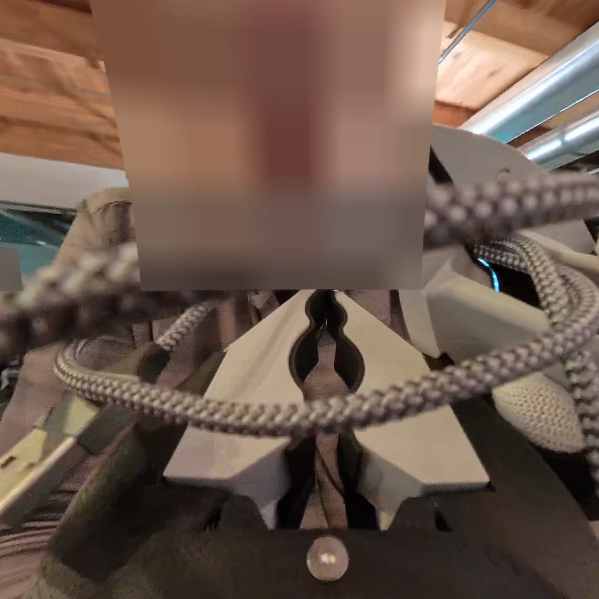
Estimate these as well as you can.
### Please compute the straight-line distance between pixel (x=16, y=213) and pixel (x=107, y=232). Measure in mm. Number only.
6075

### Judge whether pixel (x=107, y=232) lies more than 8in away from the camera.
Yes.

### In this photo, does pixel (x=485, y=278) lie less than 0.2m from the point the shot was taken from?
Yes.

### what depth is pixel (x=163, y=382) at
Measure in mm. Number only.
311

